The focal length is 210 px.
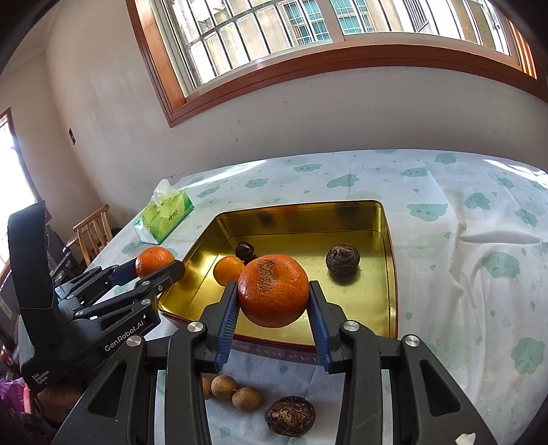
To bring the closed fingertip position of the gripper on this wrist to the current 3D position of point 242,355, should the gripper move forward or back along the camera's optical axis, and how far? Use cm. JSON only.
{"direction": "forward", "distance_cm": 5.3}

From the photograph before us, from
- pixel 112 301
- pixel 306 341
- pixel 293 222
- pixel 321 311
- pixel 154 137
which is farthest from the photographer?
pixel 154 137

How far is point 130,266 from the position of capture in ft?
0.570

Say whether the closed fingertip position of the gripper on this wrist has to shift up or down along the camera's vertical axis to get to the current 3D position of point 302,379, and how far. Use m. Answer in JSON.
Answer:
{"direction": "down", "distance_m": 0.089}

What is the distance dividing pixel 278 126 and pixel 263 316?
660 millimetres

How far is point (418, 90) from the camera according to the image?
0.363 m

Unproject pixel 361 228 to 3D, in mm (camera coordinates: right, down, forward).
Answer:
(116, -6, 259)

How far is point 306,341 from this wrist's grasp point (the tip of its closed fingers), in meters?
0.085

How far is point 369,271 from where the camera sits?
8.44 inches

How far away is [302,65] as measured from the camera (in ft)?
1.492

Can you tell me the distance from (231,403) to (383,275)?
0.201 meters

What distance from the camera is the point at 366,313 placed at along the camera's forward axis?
17.9 cm

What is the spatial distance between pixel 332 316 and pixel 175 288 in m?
0.207

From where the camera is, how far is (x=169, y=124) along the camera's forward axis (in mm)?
789

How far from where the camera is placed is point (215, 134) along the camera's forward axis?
0.748 m

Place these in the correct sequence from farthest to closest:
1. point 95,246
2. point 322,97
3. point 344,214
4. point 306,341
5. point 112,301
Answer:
1. point 95,246
2. point 322,97
3. point 344,214
4. point 306,341
5. point 112,301

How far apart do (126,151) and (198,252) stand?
1308 millimetres

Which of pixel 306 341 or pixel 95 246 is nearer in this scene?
pixel 306 341

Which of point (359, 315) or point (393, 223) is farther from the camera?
point (393, 223)

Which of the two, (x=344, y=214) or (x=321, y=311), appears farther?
(x=344, y=214)

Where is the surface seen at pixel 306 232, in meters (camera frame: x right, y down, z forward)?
(0.048, -0.001, 0.294)

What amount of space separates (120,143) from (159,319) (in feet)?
4.825

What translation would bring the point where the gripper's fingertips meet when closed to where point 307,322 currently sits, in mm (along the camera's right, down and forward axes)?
(33, 52, 63)

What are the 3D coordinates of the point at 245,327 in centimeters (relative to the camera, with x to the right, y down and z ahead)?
(-2.9, 10.0, 20.7)

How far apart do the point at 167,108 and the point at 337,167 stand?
2.574 feet

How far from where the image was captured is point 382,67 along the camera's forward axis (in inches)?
14.60

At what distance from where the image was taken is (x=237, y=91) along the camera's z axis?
585 mm
